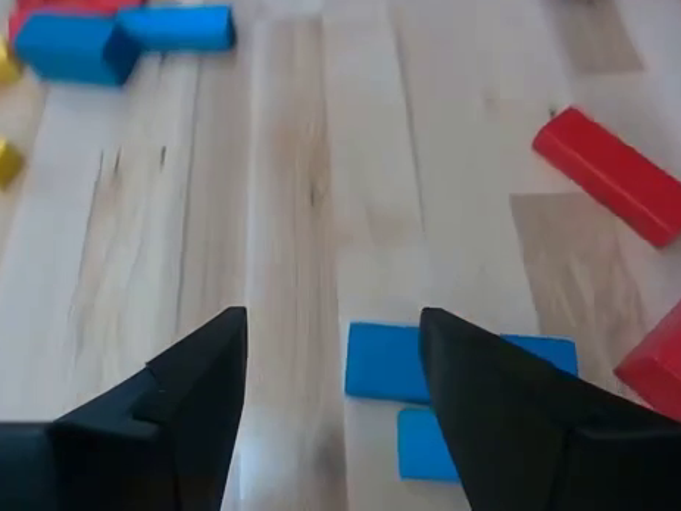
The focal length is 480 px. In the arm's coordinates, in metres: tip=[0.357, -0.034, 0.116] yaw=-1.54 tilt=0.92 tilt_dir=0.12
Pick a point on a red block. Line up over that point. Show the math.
Red block: pixel (622, 180)
Where the gripper would land: (347, 429)
Gap right in the picture: about 0.133 m
Gap up in the picture: about 0.100 m
Picture right, in the arm's axes = (cos(yaw), sin(yaw)) = (cos(-1.54), sin(-1.54)) = (0.031, -1.000)
Picture up, in the arm's axes = (-sin(yaw), cos(yaw)) = (1.000, 0.031)
Move = gap right * picture right + gap up * picture up = 0.133 * (0.031, -1.000) + 0.100 * (1.000, 0.031) = (0.104, -0.130) m
Target = tip + move = (0.357, -0.034) + (0.104, -0.130) = (0.461, -0.164) m
Distance to move = sqrt(0.104^2 + (-0.130)^2) = 0.166 m
Lined up before the move (within 0.02 m)? 0.166 >= 0.02, so no
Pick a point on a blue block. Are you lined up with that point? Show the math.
Blue block: pixel (77, 47)
Where the gripper would land: (347, 429)
Gap right in the picture: about -0.141 m
Gap up in the picture: about 0.203 m
Picture right, in the arm's axes = (cos(yaw), sin(yaw)) = (cos(-1.54), sin(-1.54)) = (0.031, -1.000)
Picture up, in the arm's axes = (-sin(yaw), cos(yaw)) = (1.000, 0.031)
Move = gap right * picture right + gap up * picture up = -0.141 * (0.031, -1.000) + 0.203 * (1.000, 0.031) = (0.199, 0.147) m
Target = tip + move = (0.357, -0.034) + (0.199, 0.147) = (0.556, 0.113) m
Distance to move = sqrt(0.199^2 + 0.147^2) = 0.247 m
Lined up (within 0.02 m)? 0.247 >= 0.02, so no
